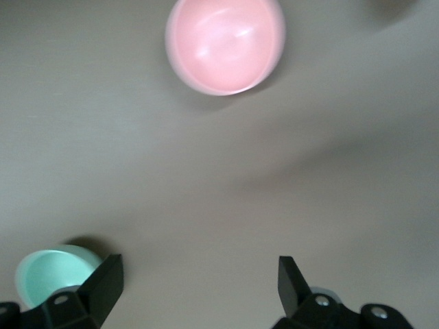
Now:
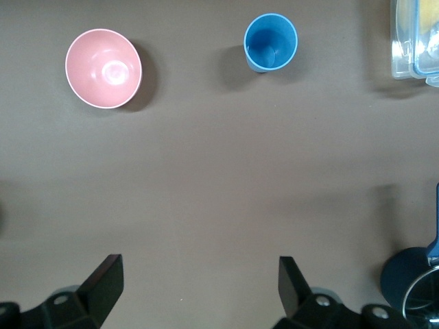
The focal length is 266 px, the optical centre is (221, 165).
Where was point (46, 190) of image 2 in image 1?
[170, 222]
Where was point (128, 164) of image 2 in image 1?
[268, 162]
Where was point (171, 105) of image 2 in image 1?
[312, 66]
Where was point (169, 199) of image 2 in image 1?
[330, 193]
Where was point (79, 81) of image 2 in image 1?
[190, 65]
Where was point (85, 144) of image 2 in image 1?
[206, 151]
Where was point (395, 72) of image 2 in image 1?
out of view
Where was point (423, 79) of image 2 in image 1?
out of view
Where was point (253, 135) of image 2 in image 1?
out of view
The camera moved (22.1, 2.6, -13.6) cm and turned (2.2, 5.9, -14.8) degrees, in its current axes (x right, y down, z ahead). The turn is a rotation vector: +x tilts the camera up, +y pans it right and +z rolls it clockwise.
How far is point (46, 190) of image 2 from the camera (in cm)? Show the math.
In image 1: (170, 222)
Lens distortion: small
Corrected for the turn = (170, 222) rotated by (-2.2, -5.9, 14.8) degrees = (126, 215)
Parallax in x = 126 - 46 = 80 px
Pixels from centre = 126 - 221 = -95 px
Depth = (focal length × move right - pixels from centre × move ahead) / parallax = (266 × 22.1 - (-95) × (-13.6)) / 80 = (5878.6 - 1292) / 80 = 4586.6 / 80 = 57.3 cm
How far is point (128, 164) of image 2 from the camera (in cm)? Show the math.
In image 1: (268, 162)
Lens distortion: small
Corrected for the turn = (268, 162) rotated by (-2.2, -5.9, 14.8) degrees = (238, 181)
Parallax in x = 238 - 128 = 110 px
Pixels from centre = 238 - 221 = 17 px
Depth = (focal length × move right - pixels from centre × move ahead) / parallax = (266 × 22.1 - 17 × (-13.6)) / 110 = (5878.6 - (-231.2)) / 110 = 6109.8 / 110 = 55.5 cm
